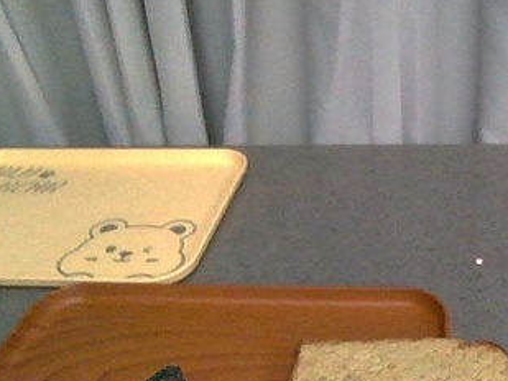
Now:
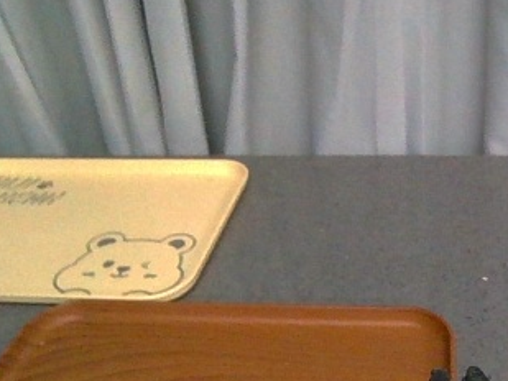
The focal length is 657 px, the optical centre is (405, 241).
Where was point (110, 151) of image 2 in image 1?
[111, 142]
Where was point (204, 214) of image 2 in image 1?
[204, 201]
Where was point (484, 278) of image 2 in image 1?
[477, 260]
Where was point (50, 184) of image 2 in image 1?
[52, 174]
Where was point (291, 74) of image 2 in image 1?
[289, 65]
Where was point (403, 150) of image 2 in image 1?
[399, 138]
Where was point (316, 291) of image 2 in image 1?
[314, 274]
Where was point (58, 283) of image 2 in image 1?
[61, 267]
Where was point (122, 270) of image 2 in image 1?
[124, 254]
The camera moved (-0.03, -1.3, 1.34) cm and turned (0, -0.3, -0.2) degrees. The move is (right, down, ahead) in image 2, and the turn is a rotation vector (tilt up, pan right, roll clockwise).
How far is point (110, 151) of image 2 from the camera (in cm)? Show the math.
Match in image 1: (111, 142)
Lens distortion: small
Without the rotation = (111, 142) rotated by (0, 0.3, 0.2) degrees = (115, 141)
Disparity in y = 141 − 151 = -10 px
Pixels from centre = 141 − 241 = -100 px
Depth = (focal length × move down − pixels from centre × move ahead) ÷ disparity = (657 × (-1.3) − (-100) × 1.34) ÷ (-10) = (-854.1 − (-134)) ÷ (-10) = -720.1 ÷ (-10) = 72.0 cm
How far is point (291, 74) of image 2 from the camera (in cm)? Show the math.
Match in image 1: (289, 65)
Lens distortion: small
Without the rotation = (289, 65) rotated by (0, 0.3, 0.2) degrees = (293, 65)
Disparity in y = 65 − 74 = -9 px, too small to triangulate
Depth by eye ≈ 67.2 cm
